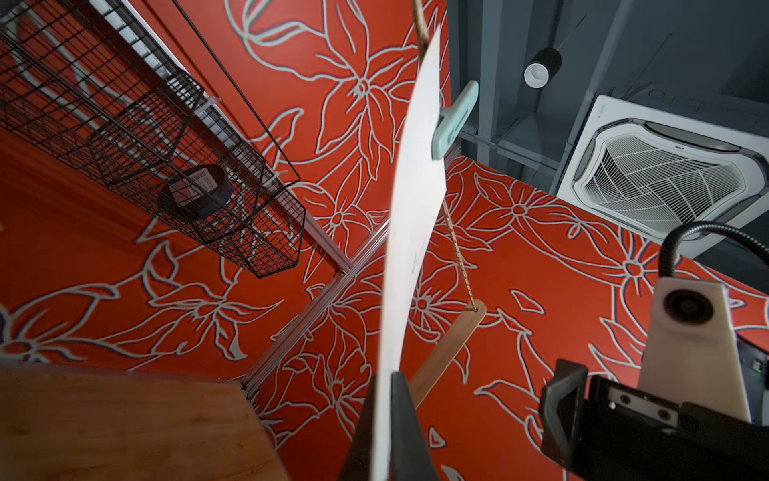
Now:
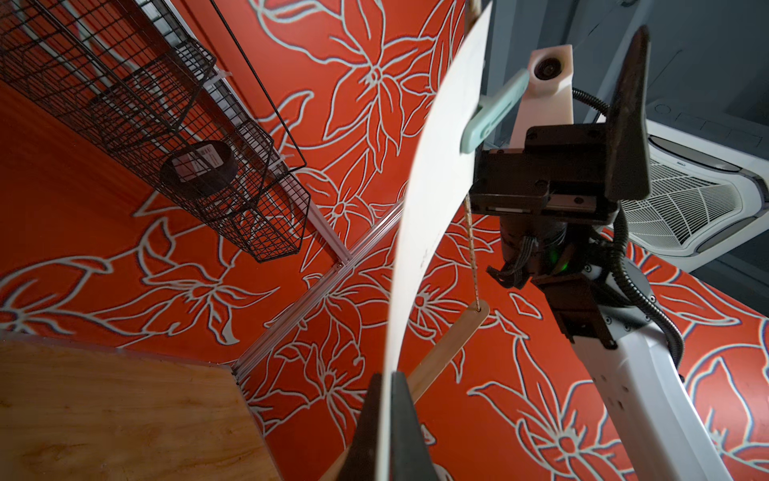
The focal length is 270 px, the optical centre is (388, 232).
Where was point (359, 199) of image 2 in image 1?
[356, 207]
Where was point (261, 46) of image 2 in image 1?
[248, 70]
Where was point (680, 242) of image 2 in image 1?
[685, 226]
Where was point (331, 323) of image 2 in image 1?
[336, 332]
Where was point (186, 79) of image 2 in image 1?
[177, 109]
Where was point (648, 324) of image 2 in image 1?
moved
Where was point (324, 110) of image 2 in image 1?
[315, 124]
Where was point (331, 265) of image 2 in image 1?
[333, 274]
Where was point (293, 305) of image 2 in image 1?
[298, 316]
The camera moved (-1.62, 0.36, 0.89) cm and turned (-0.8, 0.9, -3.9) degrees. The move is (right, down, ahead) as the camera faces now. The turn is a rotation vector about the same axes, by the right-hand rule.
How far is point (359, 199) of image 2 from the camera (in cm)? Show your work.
Match in image 1: (356, 207)
Lens distortion: small
With the camera's turn undone = (356, 207) rotated by (0.8, -0.9, 3.9) degrees = (354, 201)
Disparity in x = 354 - 359 = -5 px, too small to triangulate
Depth by eye ~ 73.1 cm
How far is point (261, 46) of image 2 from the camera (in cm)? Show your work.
Match in image 1: (248, 70)
Lens distortion: small, but non-square pixels can throw off triangulation
Depth by eye ~ 39.1 cm
